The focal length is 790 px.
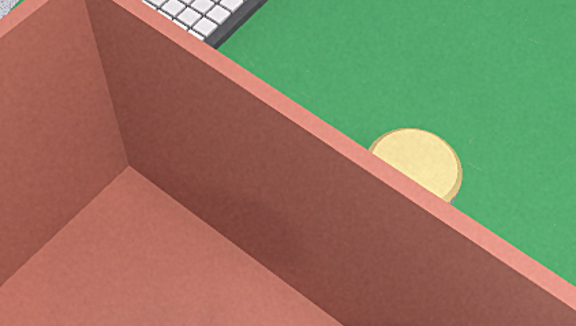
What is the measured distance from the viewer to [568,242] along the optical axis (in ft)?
2.098

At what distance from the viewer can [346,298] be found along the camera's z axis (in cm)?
55.1

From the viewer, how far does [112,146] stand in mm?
620

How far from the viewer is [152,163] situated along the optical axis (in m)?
0.618

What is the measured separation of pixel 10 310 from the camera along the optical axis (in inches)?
23.23

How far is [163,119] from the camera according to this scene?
542 mm

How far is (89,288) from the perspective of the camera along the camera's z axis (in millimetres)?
601

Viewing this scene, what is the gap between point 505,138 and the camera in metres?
0.690
